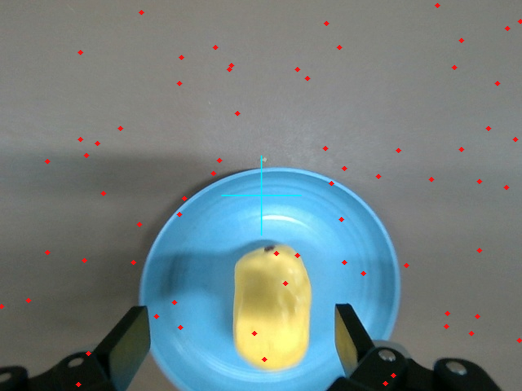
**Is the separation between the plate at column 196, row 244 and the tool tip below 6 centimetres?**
No

